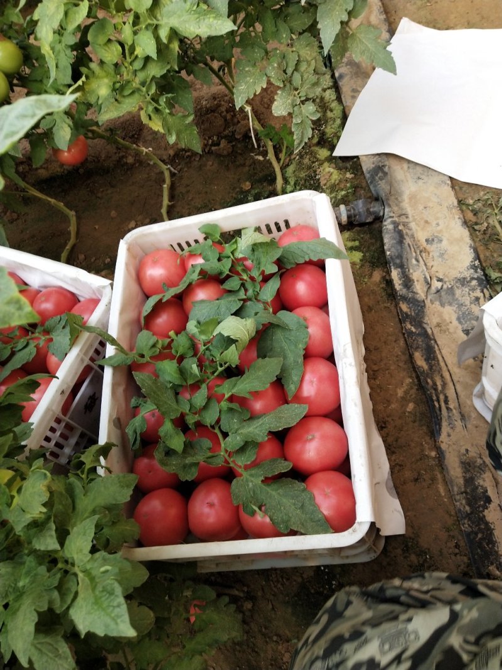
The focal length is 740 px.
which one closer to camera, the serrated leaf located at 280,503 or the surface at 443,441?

The serrated leaf located at 280,503

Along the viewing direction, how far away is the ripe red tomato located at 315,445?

88.0 cm

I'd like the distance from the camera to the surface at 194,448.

87.1 cm

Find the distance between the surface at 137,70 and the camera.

96.2 cm

